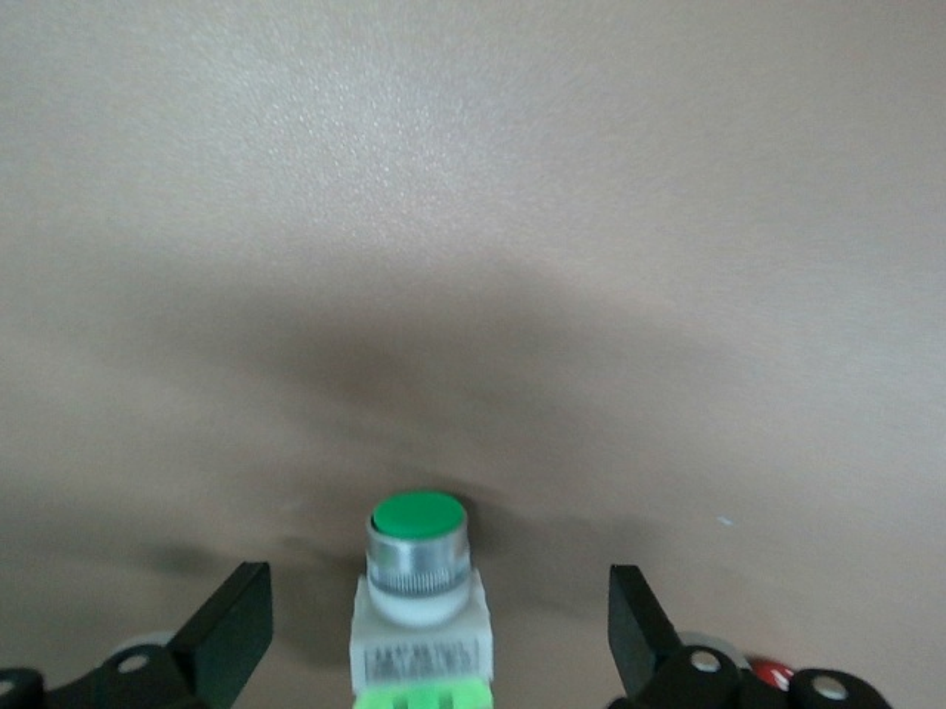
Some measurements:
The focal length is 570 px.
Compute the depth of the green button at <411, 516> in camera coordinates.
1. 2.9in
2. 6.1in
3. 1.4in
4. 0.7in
2.
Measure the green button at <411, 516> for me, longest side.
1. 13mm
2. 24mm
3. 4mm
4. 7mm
2.
